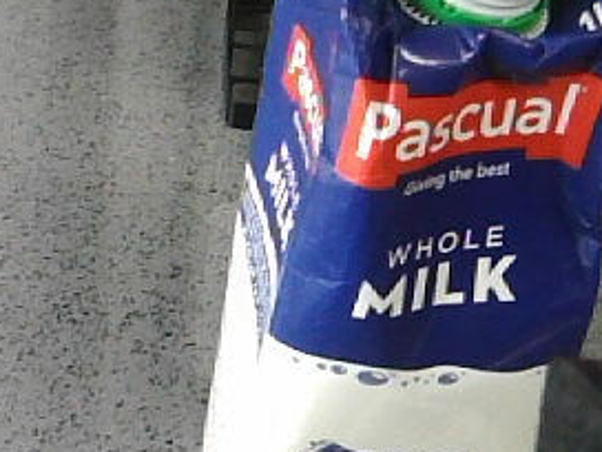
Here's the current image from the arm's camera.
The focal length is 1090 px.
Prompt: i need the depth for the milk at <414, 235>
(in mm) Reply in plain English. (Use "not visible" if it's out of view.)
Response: The depth is 209 millimetres.

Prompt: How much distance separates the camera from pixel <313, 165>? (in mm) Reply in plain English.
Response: It's roughly 209 millimetres from the lens.

